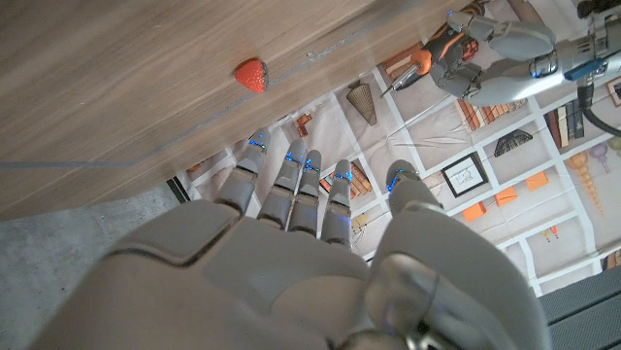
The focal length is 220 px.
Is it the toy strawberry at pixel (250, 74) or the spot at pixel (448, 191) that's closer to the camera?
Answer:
the toy strawberry at pixel (250, 74)
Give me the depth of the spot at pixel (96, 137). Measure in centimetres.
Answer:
30.6 centimetres
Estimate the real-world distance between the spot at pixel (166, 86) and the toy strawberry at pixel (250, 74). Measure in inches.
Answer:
4.3 inches
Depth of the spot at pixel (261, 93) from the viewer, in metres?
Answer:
0.442 metres
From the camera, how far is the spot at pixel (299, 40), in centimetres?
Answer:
33.1 centimetres
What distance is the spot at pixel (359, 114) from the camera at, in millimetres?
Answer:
671 millimetres
